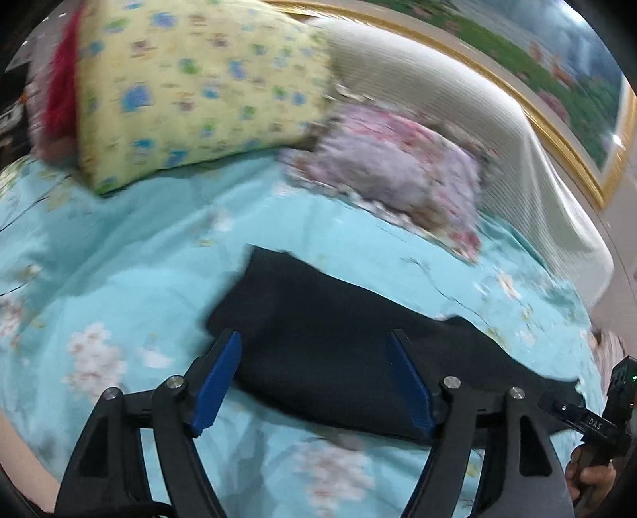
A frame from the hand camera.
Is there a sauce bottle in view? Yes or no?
no
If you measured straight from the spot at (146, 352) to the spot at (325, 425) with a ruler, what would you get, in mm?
152
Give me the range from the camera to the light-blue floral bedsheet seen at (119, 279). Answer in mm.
180
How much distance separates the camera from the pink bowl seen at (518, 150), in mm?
no pink bowl visible
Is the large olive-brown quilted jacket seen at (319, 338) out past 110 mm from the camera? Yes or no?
not in this picture
